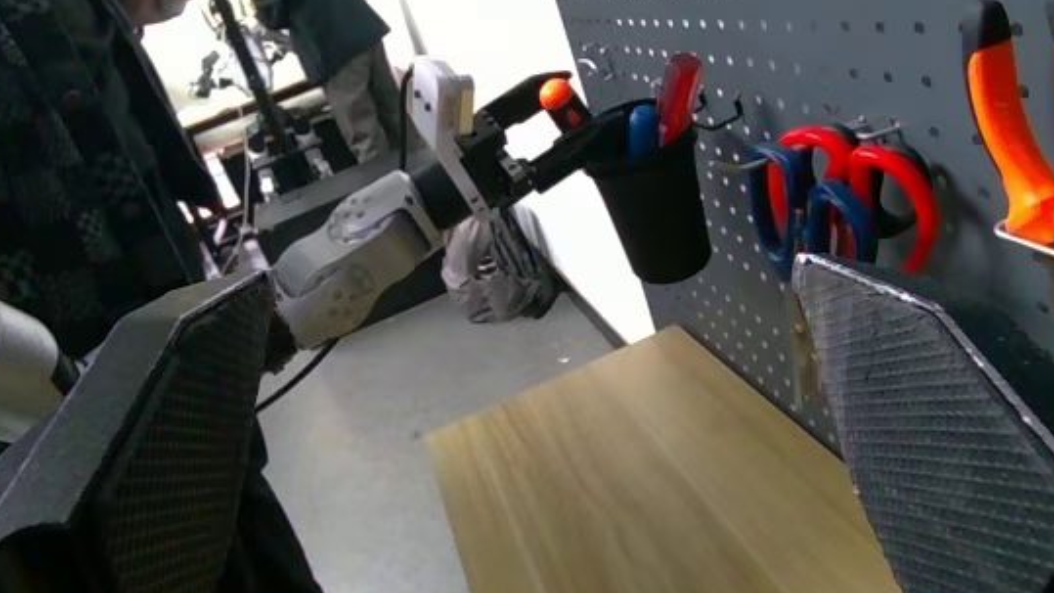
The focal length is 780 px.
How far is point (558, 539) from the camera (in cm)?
59.9
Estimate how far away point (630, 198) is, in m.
0.49
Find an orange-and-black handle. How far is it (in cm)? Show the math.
Pixel: (1035, 190)
Edge pixels: (976, 4), (1045, 242)
Apparent size = √((1045 - 976)² + (242 - 4)²) = 248 px
Real size ≈ 8.6 cm
Distance from the camera = focal length × real size / apparent size = 780 × 8.6 / 248 = 27.0 cm
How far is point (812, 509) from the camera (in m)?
0.54
